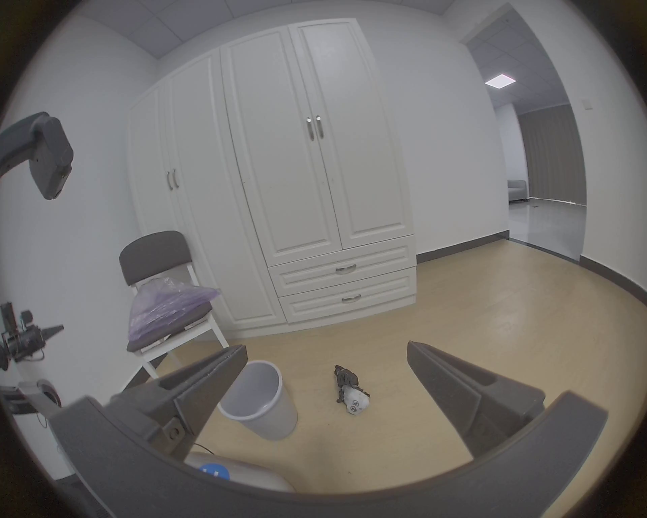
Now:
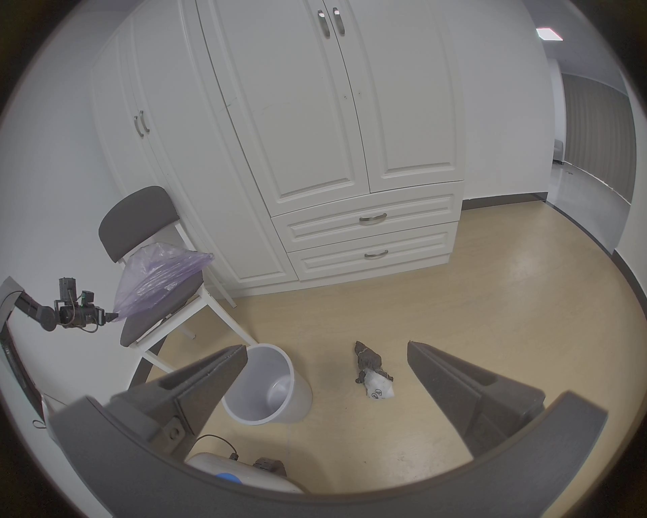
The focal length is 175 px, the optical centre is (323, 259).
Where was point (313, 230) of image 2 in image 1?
[300, 279]
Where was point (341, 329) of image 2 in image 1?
[324, 361]
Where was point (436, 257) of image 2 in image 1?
[404, 298]
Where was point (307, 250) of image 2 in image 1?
[295, 295]
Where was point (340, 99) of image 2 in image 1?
[320, 184]
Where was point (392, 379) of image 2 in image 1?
[369, 396]
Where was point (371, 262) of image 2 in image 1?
[347, 305]
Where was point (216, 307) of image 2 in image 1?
[218, 333]
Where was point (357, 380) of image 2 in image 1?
[338, 400]
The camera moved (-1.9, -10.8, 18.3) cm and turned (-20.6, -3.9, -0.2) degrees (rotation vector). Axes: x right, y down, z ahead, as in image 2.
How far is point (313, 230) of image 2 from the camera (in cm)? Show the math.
Match in image 1: (300, 279)
Lens distortion: small
With the camera's turn undone = (300, 279) rotated by (20.6, 3.9, 0.2) degrees = (312, 215)
Disparity in y = 215 − 230 = -15 px
Pixels from centre = 215 − 259 = -44 px
Depth = (focal length × move down − pixels from centre × move ahead) ÷ disparity = (175 × (-10.8) − (-44) × 18.3) ÷ (-15) = (-1890 − (-805.2)) ÷ (-15) = -1084.8 ÷ (-15) = 72.3 cm
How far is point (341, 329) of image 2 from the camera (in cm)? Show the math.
Match in image 1: (324, 361)
Lens distortion: too large to triangulate
Depth ≈ 71.3 cm
